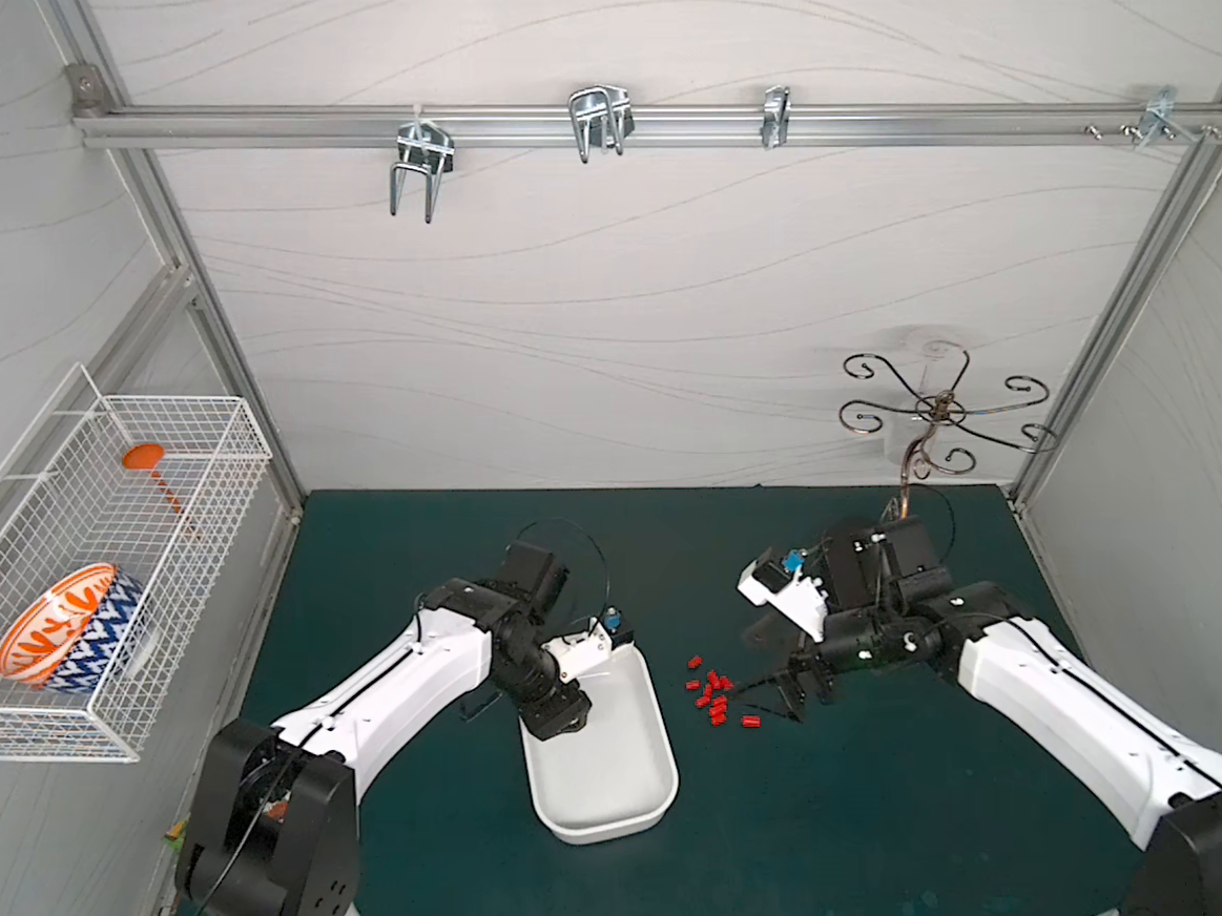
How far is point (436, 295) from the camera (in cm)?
100.2
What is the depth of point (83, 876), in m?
0.784
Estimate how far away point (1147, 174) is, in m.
0.896
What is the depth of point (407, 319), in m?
1.032
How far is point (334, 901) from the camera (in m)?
0.481
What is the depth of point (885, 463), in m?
1.066
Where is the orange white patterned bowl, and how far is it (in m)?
(71, 641), 0.583 m
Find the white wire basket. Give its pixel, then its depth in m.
(58, 620), 0.662 m
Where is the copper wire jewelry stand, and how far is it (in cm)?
(941, 417), 87.9 cm
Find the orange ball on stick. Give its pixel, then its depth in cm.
(143, 457), 81.2 cm
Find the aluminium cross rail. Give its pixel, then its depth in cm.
(96, 123), 77.9 cm
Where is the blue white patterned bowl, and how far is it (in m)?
(105, 649), 0.597 m
